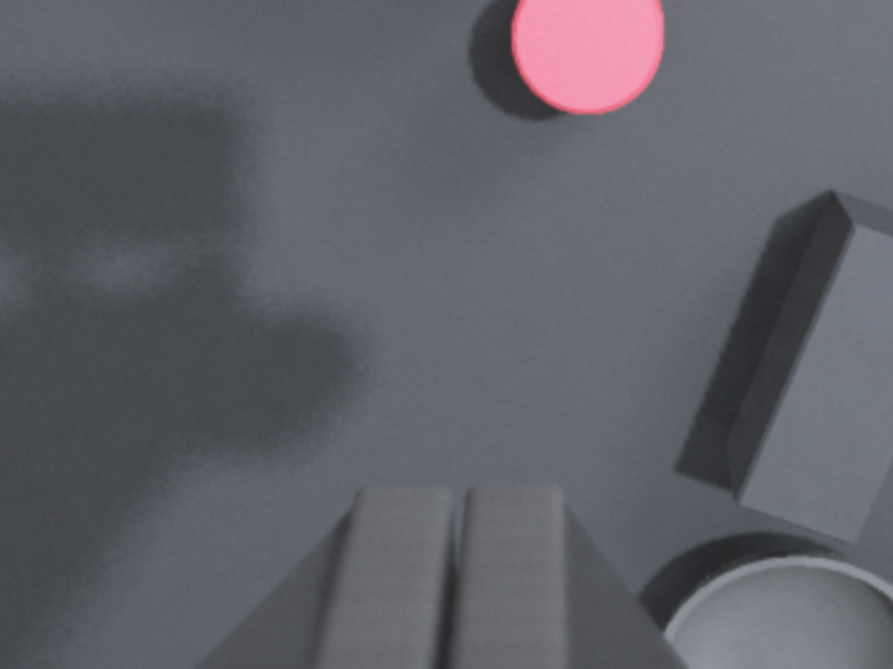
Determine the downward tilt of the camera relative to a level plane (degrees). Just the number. 69
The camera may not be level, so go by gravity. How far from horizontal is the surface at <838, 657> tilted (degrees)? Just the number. 0
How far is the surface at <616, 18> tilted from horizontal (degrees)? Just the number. 0
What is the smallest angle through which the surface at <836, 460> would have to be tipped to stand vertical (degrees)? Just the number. 90
